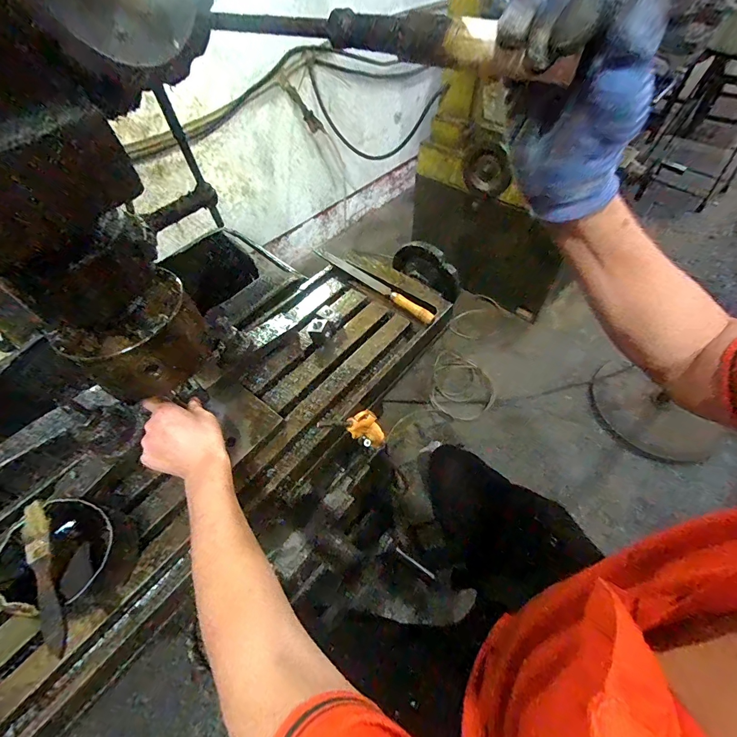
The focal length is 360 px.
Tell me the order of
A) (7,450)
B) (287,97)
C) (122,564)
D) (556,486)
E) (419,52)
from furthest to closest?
(287,97) → (556,486) → (7,450) → (122,564) → (419,52)

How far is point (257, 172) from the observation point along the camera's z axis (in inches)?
64.03

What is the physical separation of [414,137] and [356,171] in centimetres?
43.9

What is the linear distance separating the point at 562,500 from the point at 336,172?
186.1 cm

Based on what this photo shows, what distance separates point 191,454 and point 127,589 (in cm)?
15.6

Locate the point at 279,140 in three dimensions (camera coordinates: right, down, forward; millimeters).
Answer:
(-394, -1009, 1611)

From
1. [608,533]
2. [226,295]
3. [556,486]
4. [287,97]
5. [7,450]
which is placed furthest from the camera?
[287,97]

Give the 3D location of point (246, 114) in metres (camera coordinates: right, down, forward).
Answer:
(-0.488, -1.013, 1.452)

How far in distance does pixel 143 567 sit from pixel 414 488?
2.748ft

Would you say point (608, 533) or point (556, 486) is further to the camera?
point (556, 486)

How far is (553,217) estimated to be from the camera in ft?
0.87

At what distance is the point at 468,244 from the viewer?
1.73 metres

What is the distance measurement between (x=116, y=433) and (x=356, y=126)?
216.3cm

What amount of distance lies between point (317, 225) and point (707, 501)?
2068mm

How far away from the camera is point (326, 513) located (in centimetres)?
58.8

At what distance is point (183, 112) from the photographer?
1329 millimetres

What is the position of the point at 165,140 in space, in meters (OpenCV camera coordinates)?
(-0.715, -0.803, 1.282)

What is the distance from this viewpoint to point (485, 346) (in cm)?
159.3

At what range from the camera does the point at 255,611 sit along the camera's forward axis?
0.27 meters

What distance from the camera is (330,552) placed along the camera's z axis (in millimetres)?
567

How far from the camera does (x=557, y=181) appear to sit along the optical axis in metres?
0.24

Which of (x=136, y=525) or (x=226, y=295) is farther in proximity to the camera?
(x=226, y=295)

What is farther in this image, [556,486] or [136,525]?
[556,486]
